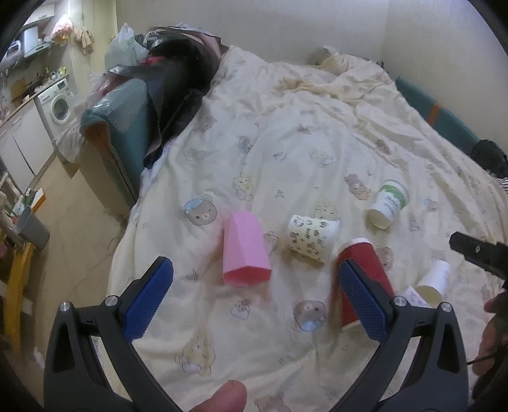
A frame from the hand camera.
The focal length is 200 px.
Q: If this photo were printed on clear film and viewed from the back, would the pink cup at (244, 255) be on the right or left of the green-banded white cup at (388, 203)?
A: Right.
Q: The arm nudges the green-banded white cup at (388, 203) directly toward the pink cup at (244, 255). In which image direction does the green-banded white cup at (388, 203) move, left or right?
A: Left.
